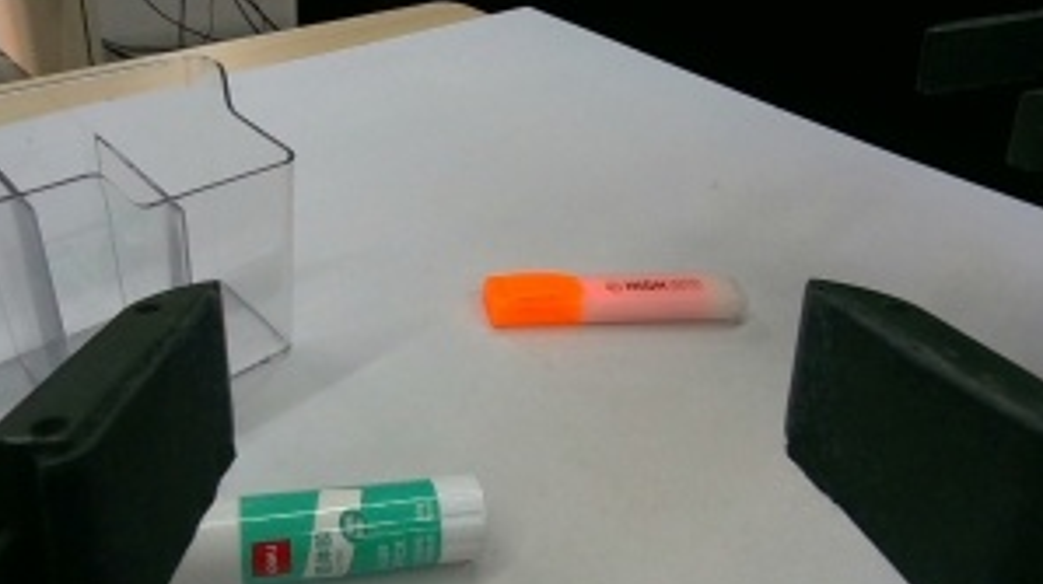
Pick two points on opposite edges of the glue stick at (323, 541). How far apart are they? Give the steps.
True size: about 2.4 cm
Edge pixels: (318, 491), (328, 578)
Size in the image = sqrt((328 - 318)^2 + (578 - 491)^2) = 88 px
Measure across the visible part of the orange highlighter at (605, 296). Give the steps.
True size: about 11.9 cm
Edge pixels: (484, 300), (739, 292)
Size in the image = sqrt((739 - 484)^2 + (300 - 292)^2) = 255 px
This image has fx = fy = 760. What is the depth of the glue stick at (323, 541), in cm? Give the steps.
Depth = focal length * true size / size in the image = 760 * 2.4 / 88 = 20.7 cm
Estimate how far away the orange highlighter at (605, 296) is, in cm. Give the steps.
Depth = focal length * true size / size in the image = 760 * 11.9 / 255 = 35.5 cm
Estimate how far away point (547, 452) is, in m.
0.277
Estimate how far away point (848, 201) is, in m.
0.469
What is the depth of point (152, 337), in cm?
8.0
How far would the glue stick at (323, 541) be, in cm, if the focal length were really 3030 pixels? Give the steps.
Depth = focal length * true size / size in the image = 3030 * 2.4 / 88 = 82.6 cm
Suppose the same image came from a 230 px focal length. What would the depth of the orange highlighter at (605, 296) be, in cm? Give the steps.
Depth = focal length * true size / size in the image = 230 * 11.9 / 255 = 10.7 cm
